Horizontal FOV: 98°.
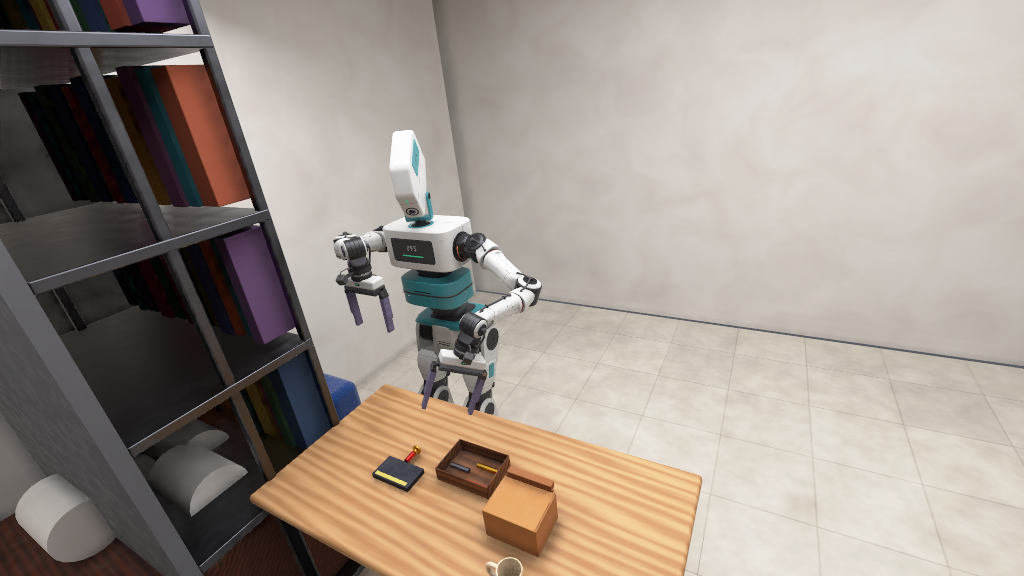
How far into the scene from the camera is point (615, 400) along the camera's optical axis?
266.3 cm

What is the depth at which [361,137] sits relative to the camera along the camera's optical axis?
2.850 m

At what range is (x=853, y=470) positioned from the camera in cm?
205.8

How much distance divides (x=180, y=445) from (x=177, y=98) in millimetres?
1171

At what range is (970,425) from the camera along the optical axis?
2222 mm

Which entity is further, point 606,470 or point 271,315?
point 271,315

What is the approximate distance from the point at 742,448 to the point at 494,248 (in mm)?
1650

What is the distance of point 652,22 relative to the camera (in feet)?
8.982

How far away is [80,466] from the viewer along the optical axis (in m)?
1.234

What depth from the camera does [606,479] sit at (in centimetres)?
127.6

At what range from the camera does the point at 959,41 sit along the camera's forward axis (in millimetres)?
2170

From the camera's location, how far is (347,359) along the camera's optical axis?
9.709 ft

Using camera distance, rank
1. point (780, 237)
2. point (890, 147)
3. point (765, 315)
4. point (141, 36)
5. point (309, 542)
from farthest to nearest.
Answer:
point (765, 315)
point (780, 237)
point (890, 147)
point (309, 542)
point (141, 36)

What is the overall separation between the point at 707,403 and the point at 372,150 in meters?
2.579

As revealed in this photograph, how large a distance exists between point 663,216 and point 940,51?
5.135ft

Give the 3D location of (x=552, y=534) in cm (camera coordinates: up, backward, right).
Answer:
(-62.4, -114.0, 10.3)

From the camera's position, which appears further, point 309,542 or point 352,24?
point 352,24

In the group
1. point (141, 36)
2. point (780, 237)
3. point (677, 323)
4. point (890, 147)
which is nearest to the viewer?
point (141, 36)

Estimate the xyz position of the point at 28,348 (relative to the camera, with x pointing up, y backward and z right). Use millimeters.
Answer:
(-125, -931, -1000)

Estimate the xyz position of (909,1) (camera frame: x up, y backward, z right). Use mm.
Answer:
(1396, -2194, 1937)

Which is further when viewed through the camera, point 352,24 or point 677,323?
point 677,323

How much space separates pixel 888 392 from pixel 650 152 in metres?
1.965

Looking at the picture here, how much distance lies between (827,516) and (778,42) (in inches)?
94.38
